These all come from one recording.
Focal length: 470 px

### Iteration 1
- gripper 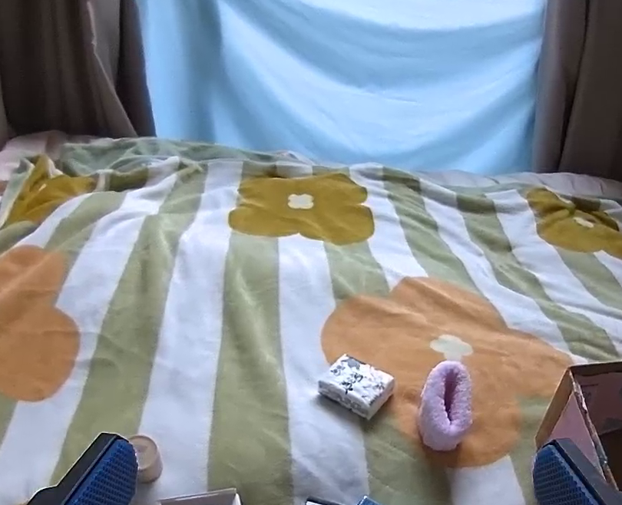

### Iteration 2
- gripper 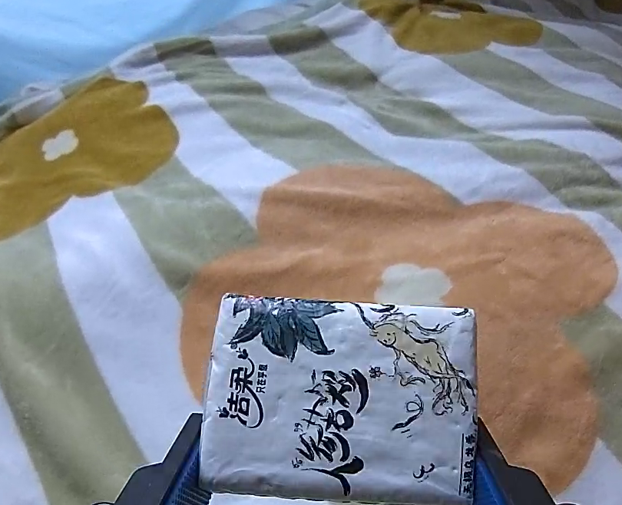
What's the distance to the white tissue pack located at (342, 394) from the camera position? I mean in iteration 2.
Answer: Approx. 9.9 cm
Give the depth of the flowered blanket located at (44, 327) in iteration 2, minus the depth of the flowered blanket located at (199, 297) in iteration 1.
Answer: -26.8 cm
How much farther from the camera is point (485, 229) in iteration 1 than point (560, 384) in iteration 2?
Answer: 58.8 cm
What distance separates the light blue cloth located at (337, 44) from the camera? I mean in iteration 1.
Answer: Approx. 115.0 cm
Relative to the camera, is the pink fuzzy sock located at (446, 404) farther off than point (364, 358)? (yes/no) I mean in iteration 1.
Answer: No
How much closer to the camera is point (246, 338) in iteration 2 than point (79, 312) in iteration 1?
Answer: 38.8 cm
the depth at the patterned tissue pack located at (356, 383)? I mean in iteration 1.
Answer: Approx. 43.7 cm
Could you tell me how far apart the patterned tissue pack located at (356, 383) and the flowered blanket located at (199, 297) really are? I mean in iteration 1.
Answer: Approx. 22.3 cm
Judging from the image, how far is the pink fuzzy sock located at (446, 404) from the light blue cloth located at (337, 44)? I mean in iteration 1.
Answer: Approx. 101.8 cm
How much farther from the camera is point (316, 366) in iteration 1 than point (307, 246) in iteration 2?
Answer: 16.3 cm
